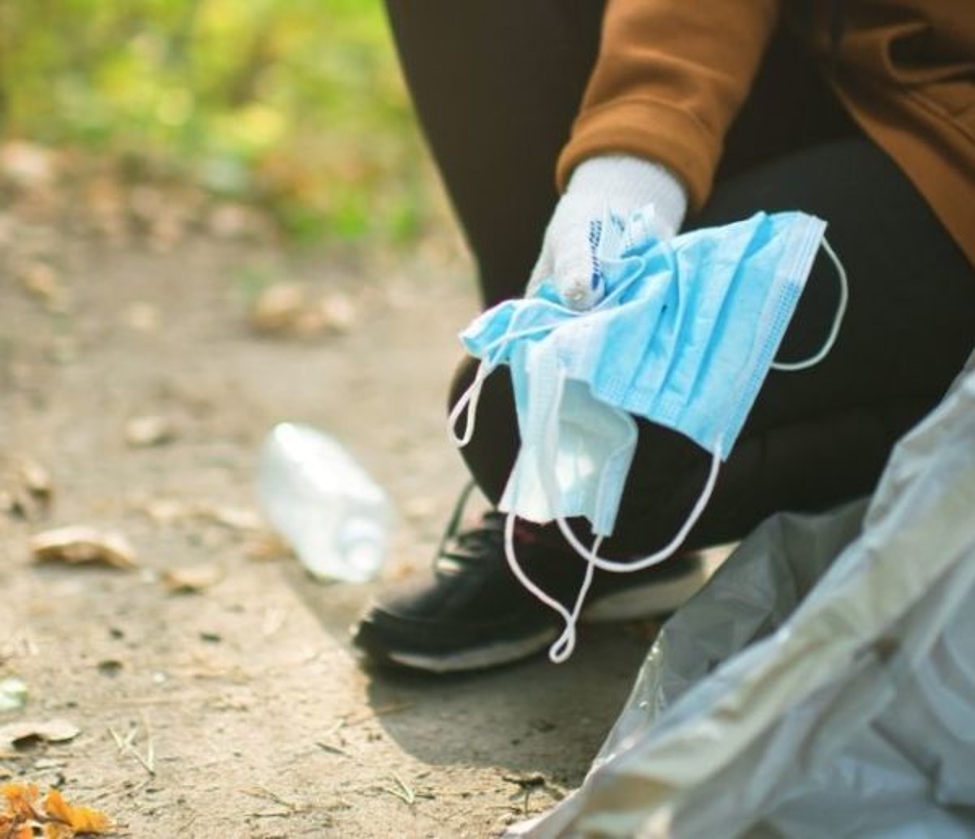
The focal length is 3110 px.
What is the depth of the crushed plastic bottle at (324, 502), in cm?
449.8
